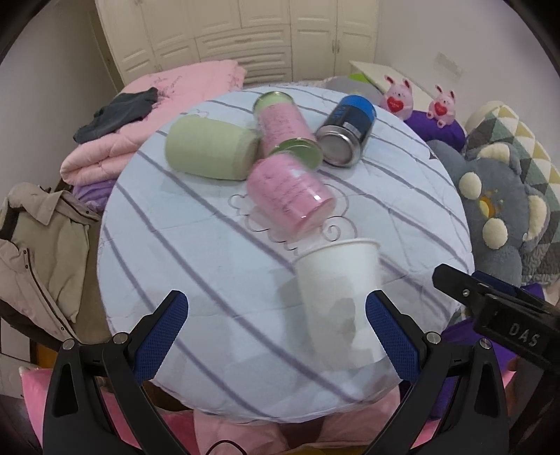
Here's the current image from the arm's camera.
Q1. I want to know how far the spot at (298, 368) is from the camera. In millimeters, please.
A1. 154

Q2. How far away does the spot at (178, 288) sit from the point where this was shot in millimeters?
A2. 196

Q3. distance camera the spot at (441, 296)
In millimeters, please.
A3. 172

